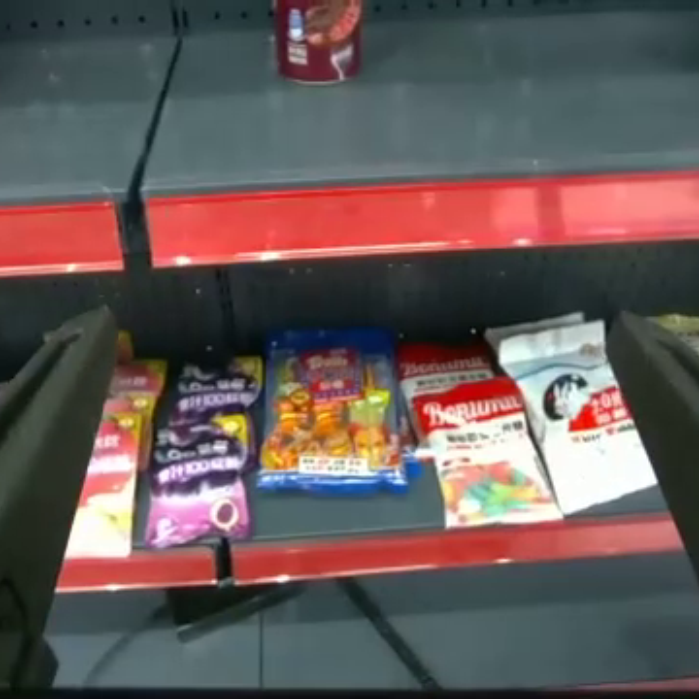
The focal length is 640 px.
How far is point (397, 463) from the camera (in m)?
0.686
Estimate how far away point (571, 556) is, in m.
0.689
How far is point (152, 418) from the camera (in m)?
0.749
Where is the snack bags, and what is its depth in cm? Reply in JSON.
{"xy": [321, 397], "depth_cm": 74.2}
